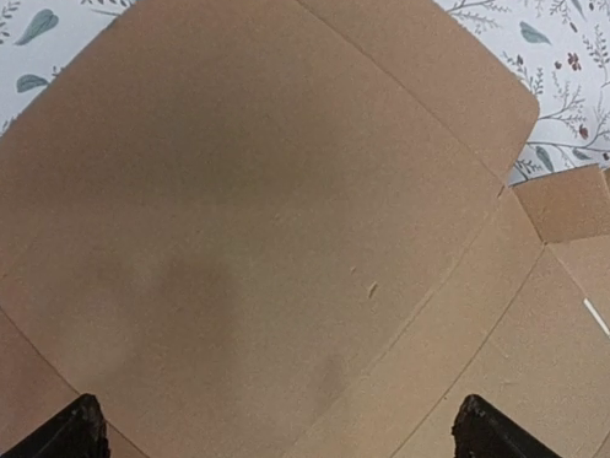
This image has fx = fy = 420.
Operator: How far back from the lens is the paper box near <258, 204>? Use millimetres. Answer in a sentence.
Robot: In this image, the depth of the paper box near <258, 204> is roughly 221 mm.
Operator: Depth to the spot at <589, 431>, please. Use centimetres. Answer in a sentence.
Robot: The z-distance from the camera to the spot at <589, 431> is 26.0 cm.
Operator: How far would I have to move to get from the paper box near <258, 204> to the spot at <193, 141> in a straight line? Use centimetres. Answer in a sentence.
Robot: Measured in 3D, the distance from the paper box near <258, 204> to the spot at <193, 141> is 4.9 cm.
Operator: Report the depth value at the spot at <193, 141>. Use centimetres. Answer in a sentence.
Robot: The depth of the spot at <193, 141> is 21.6 cm.
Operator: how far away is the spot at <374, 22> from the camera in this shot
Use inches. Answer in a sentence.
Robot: The distance from the camera to the spot at <374, 22> is 9.5 in.
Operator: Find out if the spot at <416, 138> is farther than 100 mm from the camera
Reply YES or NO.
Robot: YES
